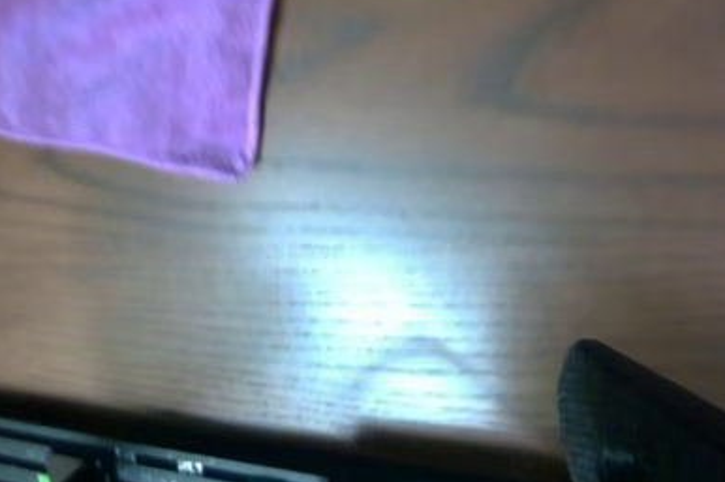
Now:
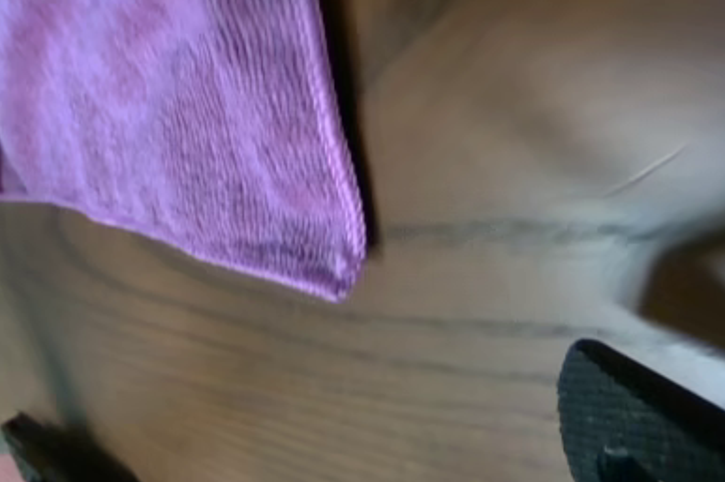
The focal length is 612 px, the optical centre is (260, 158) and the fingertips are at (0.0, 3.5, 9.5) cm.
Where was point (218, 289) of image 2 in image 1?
[110, 193]
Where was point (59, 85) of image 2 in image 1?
[18, 39]
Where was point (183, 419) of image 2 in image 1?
[28, 297]
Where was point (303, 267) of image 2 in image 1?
[216, 165]
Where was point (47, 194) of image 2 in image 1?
out of view
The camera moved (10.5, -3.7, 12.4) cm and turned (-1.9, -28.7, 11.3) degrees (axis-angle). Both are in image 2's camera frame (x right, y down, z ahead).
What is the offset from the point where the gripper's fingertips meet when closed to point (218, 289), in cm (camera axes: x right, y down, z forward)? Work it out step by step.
In image 1: (110, 193)
Lens distortion: small
Without the rotation = (110, 193) rotated by (1.9, 28.7, -11.3) degrees = (429, 171)
Shift in x = 429 - 218 = 211 px
Pixels from centre = 429 - 260 = 169 px
Depth = (focal length * move right - pixels from centre * move ahead) / shift = (612 * 10.5 - 169 * 12.4) / 211 = (6426 - 2095.6) / 211 = 4330.4 / 211 = 20.5 cm
Right of the camera = (x - centre x) * depth / focal length = (218 - 260) * 20.5 / 612 = -1.4 cm
Down from the camera = (y - centre y) * depth / focal length = (289 - 158) * 20.5 / 612 = 4.4 cm
Offset = (right, down, depth) - fingertips = (-1.4, 4.4, 20.5) - (0.0, 3.5, 9.5) = (-1.4, 0.9, 11.0) cm
Is that point where the fingertips would close? no
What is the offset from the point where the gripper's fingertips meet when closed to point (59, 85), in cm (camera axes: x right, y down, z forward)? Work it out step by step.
In image 1: (18, 39)
Lens distortion: small
Without the rotation = (18, 39) rotated by (1.9, 28.7, -11.3) degrees = (315, 44)
Shift in x = 315 - 59 = 256 px
Pixels from centre = 315 - 260 = 55 px
Depth = (focal length * move right - pixels from centre * move ahead) / shift = (612 * 10.5 - 55 * 12.4) / 256 = (6426 - 682) / 256 = 5744 / 256 = 22.4 cm
Right of the camera = (x - centre x) * depth / focal length = (59 - 260) * 22.4 / 612 = -7.4 cm
Down from the camera = (y - centre y) * depth / focal length = (85 - 158) * 22.4 / 612 = -2.7 cm
Offset = (right, down, depth) - fingertips = (-7.4, -2.7, 22.4) - (0.0, 3.5, 9.5) = (-7.4, -6.2, 12.9) cm
Is that point where the fingertips would close? no
